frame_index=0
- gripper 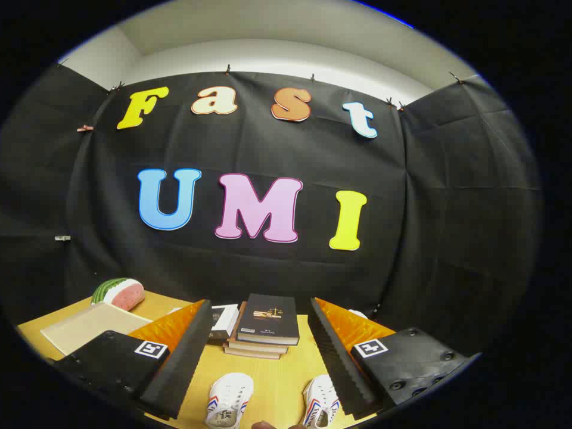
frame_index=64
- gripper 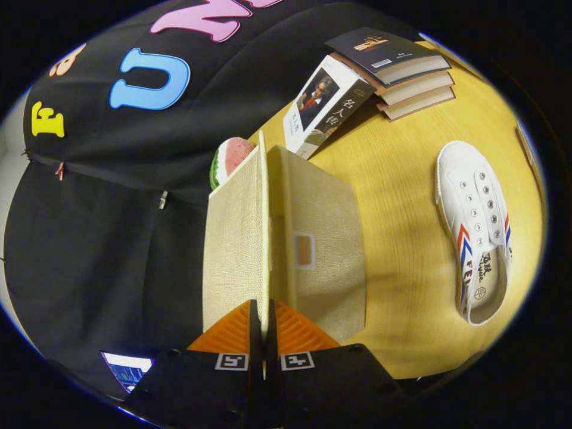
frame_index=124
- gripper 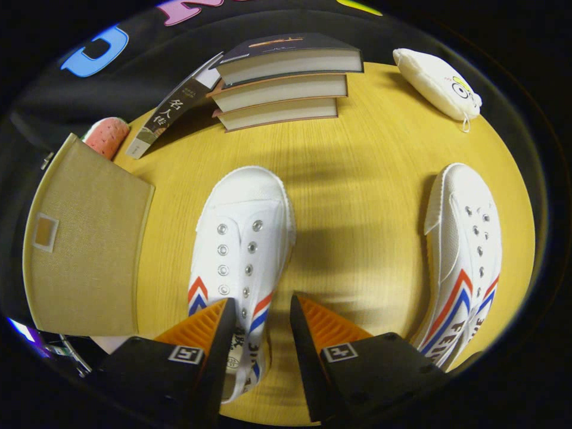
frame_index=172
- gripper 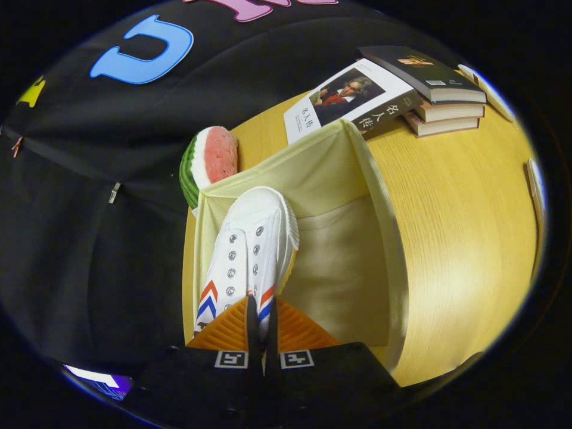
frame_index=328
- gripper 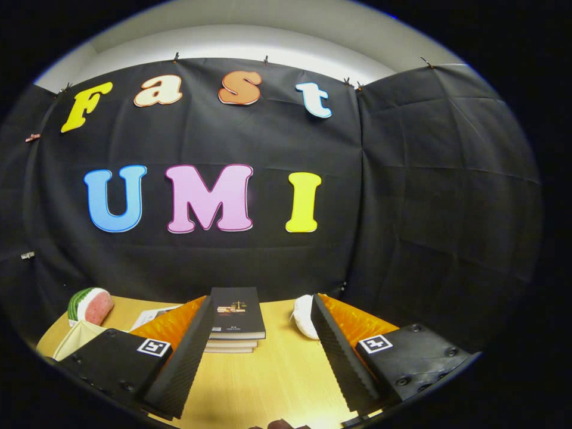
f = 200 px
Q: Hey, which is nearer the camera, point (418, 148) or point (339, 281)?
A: point (418, 148)
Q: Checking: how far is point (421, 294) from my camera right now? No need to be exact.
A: 27 in
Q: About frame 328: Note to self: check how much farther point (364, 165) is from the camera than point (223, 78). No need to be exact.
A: 14 in
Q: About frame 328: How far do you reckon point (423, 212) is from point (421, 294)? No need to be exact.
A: 18 in
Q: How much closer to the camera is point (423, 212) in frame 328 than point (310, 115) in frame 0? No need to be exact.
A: 6 in
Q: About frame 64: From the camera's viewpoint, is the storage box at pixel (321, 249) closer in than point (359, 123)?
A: yes
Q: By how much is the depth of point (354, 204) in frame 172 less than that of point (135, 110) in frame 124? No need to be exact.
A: 7 in
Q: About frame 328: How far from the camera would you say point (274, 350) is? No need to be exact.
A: 18 in
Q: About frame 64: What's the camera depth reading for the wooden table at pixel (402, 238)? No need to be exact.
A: 10 in
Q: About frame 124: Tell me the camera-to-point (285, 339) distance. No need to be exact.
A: 6 in
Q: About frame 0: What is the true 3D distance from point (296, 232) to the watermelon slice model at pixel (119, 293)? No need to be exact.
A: 31 in
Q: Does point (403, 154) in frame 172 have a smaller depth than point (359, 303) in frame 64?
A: no
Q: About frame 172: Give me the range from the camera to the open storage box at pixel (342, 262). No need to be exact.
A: 11 in
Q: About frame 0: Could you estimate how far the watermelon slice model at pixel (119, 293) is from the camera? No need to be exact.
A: 18 in
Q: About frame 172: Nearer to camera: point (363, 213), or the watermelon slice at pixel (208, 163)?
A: point (363, 213)
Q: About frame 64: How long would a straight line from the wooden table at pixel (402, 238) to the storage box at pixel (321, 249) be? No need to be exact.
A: 6 in
